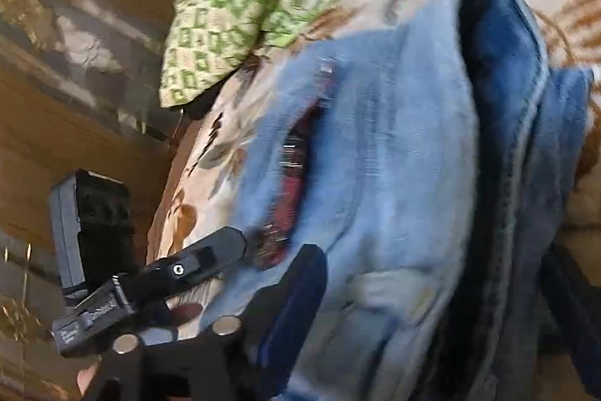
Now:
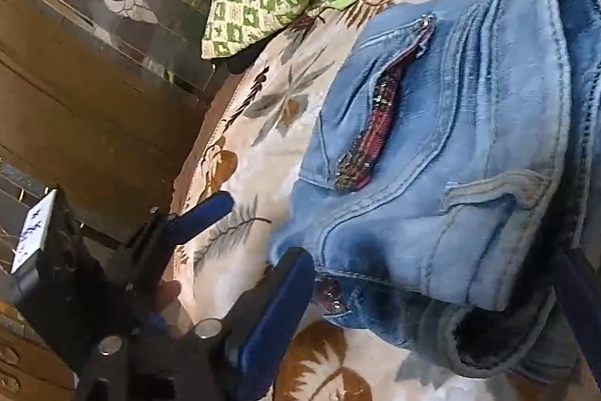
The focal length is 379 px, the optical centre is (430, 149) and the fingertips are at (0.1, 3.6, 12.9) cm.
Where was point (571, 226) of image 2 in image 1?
[488, 320]
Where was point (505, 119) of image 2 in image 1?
[405, 188]
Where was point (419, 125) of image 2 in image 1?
[329, 191]
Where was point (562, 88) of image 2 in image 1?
[463, 146]
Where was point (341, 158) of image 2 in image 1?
[256, 229]
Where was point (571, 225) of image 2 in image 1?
[488, 319]
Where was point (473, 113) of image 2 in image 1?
[376, 179]
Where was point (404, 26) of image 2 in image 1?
[311, 74]
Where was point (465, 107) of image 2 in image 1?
[368, 171]
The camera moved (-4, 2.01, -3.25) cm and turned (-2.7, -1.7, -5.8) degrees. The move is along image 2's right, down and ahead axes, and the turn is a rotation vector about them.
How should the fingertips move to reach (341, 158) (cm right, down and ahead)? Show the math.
Same point in image 1: (256, 229)
Lens distortion: too large to triangulate
Depth by eye ~ 22.6 cm
Right of the camera ~ -5.5 cm
Down from the camera ~ 0.5 cm
From the fingertips = (right, down, depth) - fingertips = (-5.5, 0.5, 22.6) - (0.1, 3.6, 12.9) = (-5.6, -3.1, 9.7) cm
Between the fingers? no
